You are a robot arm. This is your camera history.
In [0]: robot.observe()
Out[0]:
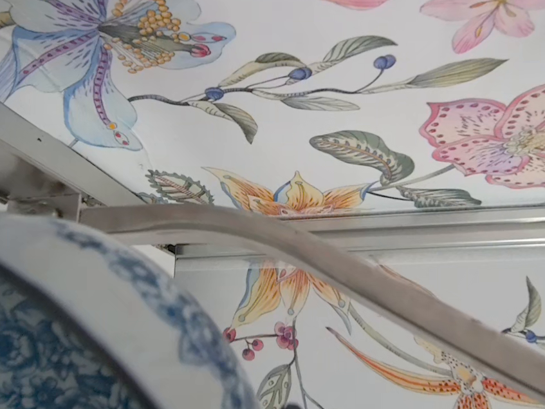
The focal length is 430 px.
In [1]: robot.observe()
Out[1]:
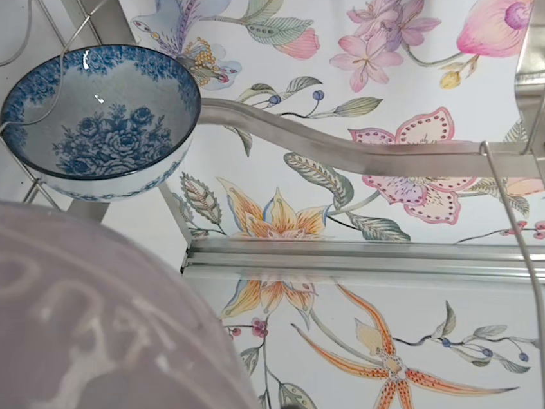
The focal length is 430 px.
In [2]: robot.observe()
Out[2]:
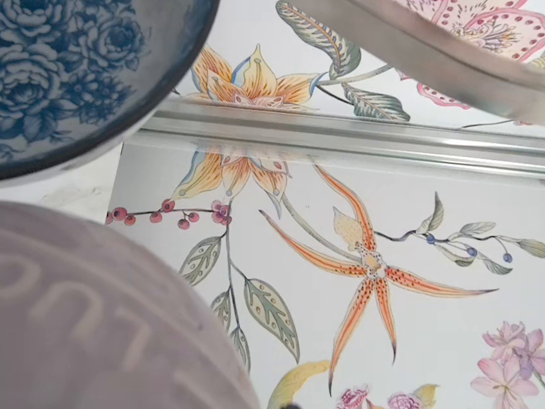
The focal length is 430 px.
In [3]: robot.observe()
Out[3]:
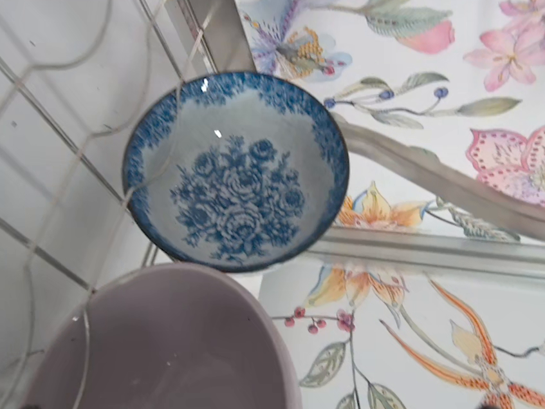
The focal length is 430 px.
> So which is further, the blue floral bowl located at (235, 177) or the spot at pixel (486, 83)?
the spot at pixel (486, 83)
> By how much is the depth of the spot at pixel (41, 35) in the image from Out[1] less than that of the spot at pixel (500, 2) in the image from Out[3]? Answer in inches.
2.0 inches
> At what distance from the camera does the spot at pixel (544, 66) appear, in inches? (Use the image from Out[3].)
approx. 13.7 inches
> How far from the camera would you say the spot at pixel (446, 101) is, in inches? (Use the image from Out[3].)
approx. 15.7 inches
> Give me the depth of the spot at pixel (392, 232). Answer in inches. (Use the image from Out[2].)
approx. 19.1 inches
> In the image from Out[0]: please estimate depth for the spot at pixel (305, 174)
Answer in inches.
approx. 14.9 inches
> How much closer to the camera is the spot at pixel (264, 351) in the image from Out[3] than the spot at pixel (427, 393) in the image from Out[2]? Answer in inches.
11.0 inches
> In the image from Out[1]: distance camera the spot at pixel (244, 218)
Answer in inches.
approx. 24.2 inches
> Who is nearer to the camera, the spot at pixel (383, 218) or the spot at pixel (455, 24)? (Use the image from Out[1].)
the spot at pixel (455, 24)
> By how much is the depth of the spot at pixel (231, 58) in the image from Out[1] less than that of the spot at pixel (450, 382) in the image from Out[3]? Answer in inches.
2.9 inches
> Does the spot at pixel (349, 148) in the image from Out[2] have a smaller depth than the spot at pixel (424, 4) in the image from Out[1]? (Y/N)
N
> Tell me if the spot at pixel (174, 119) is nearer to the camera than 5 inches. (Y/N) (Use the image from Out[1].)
N
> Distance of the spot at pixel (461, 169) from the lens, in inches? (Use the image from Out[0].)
approx. 14.3 inches
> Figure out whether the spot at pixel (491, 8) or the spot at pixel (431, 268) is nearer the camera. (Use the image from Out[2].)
the spot at pixel (491, 8)
